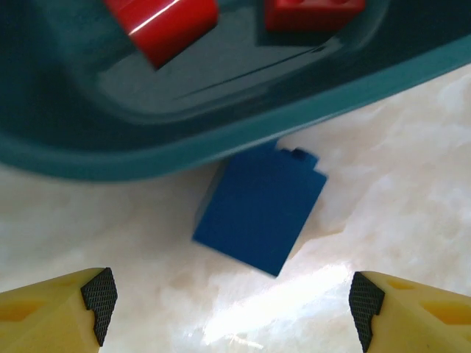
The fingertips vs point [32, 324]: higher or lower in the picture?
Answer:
Higher.
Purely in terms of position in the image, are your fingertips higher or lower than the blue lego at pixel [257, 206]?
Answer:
Lower.
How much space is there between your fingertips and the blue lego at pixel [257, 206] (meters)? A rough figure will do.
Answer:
0.03 meters.
